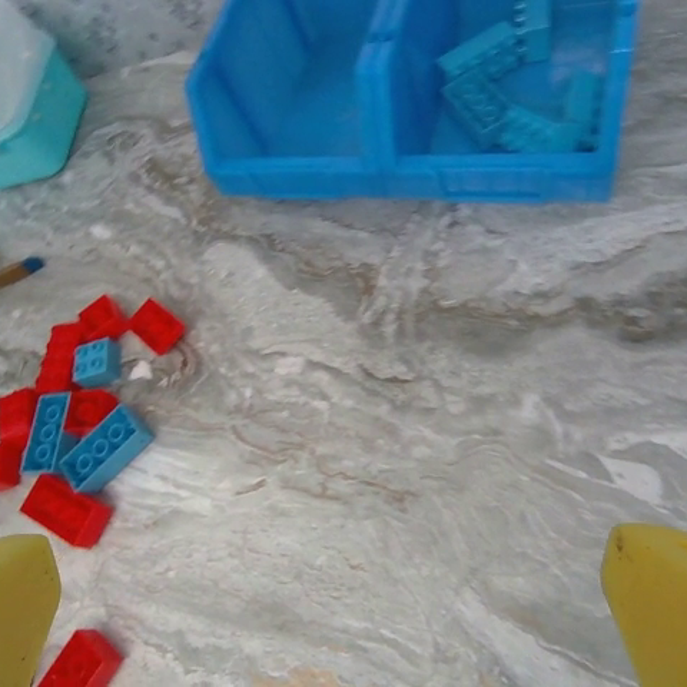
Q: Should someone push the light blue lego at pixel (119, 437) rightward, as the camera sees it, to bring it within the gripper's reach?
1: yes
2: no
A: 1
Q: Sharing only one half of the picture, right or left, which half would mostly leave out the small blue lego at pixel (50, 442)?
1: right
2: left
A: 1
